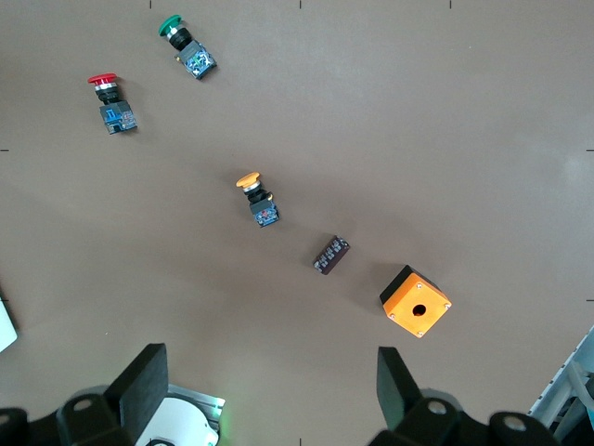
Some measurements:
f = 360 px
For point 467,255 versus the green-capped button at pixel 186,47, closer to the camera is the green-capped button at pixel 186,47.
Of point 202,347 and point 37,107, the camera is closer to point 37,107.
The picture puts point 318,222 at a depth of 58.8 centimetres.
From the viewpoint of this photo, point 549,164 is 55.9 centimetres away.
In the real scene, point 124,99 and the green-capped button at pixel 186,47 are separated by 12.6 centimetres, point to point.
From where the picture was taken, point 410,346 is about 66.1 centimetres away.
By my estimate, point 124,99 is 52.9 centimetres from the camera.
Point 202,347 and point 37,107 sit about 47.3 centimetres from each other.
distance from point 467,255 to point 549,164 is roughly 18.9 centimetres
